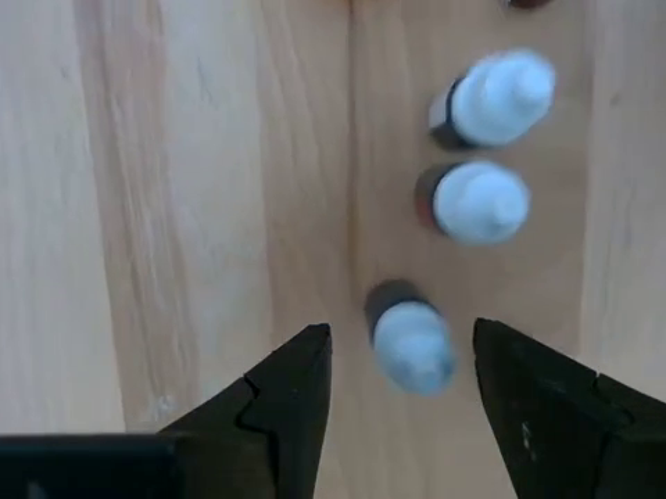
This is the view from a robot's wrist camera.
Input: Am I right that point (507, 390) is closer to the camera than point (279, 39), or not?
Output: Yes.
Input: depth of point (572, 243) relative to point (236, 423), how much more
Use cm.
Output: 6.8 cm.
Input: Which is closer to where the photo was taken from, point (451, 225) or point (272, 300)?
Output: Point (451, 225).
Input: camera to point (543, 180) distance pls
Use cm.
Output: 12.6 cm.
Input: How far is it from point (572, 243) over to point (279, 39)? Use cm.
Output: 10.1 cm.
